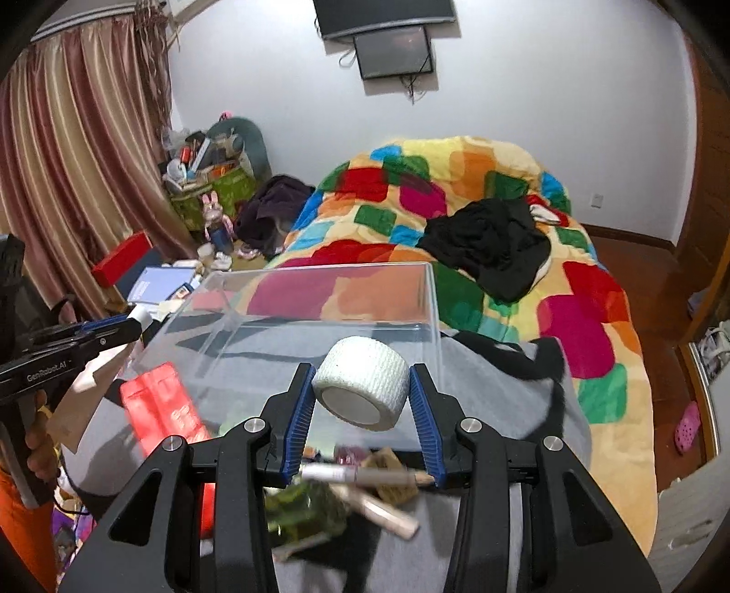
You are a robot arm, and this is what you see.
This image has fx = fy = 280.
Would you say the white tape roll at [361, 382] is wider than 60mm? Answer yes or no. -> no
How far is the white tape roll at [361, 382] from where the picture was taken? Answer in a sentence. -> The camera depth at the white tape roll at [361, 382] is 104mm.
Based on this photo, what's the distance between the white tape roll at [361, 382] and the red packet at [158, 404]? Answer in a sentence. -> The white tape roll at [361, 382] and the red packet at [158, 404] are 163mm apart.
